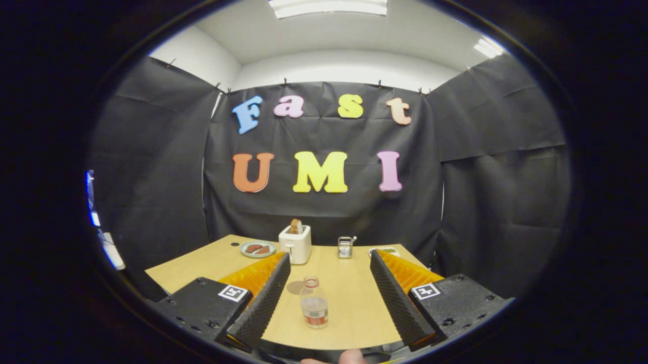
- pixel x=323, y=286 depth estimate: 0.510 m
- pixel x=232, y=85 depth value: 1.219 m
- pixel x=292, y=224 camera distance: 0.742 m
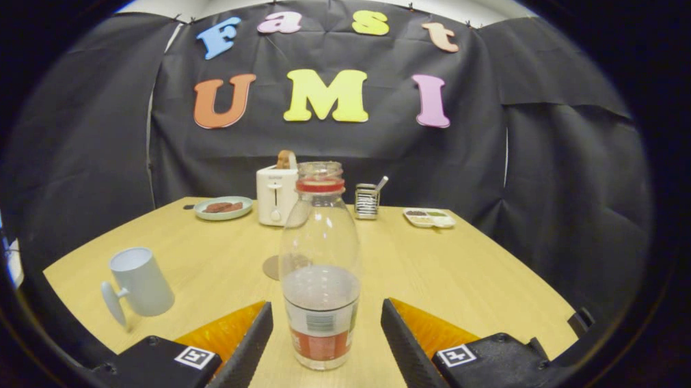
- pixel x=404, y=145 depth estimate: 0.875 m
- pixel x=469, y=159 depth value: 0.896 m
- pixel x=227, y=205 camera distance: 0.671 m
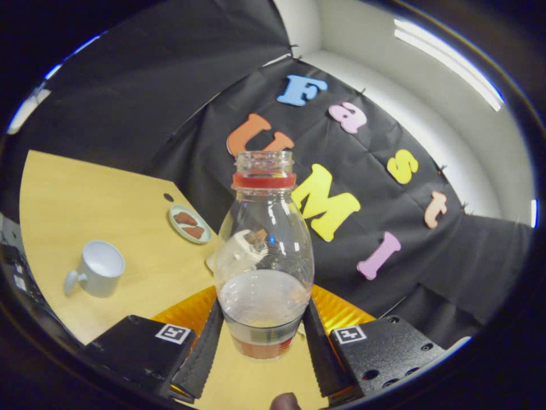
- pixel x=379, y=298 depth estimate: 0.816 m
- pixel x=280, y=148 depth value: 0.936 m
- pixel x=159, y=262 camera distance: 0.429 m
